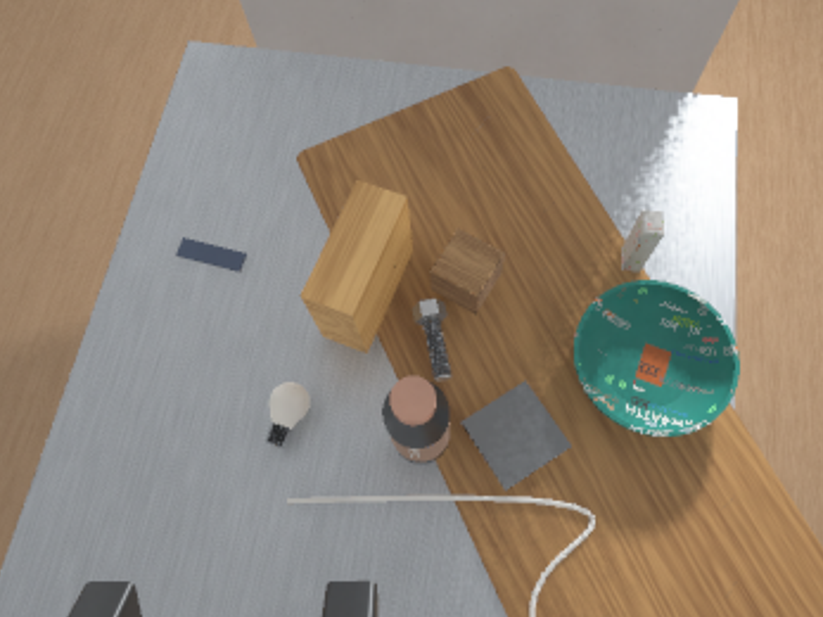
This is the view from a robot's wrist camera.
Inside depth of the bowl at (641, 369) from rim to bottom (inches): 1 inch
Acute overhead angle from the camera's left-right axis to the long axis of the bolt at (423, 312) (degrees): 80°
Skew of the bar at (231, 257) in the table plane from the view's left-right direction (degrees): 16°
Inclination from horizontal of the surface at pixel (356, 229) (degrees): 0°
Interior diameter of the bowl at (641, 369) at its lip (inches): 5 inches
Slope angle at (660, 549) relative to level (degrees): 0°
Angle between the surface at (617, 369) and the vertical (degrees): 89°
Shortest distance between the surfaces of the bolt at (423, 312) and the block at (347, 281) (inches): 1 inch
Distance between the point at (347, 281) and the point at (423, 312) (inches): 4 inches
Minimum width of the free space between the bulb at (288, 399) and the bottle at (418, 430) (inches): 3 inches
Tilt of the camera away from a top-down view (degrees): 20°
